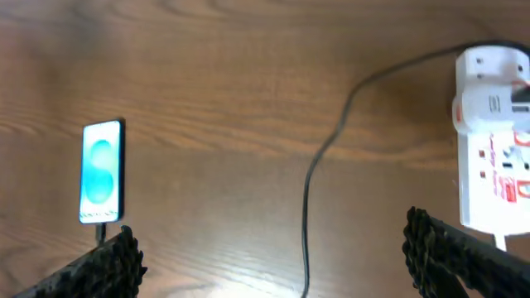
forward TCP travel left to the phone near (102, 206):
10.0 in
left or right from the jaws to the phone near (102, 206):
left
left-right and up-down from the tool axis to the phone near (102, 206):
left: 9.6 in; down: 6.9 in
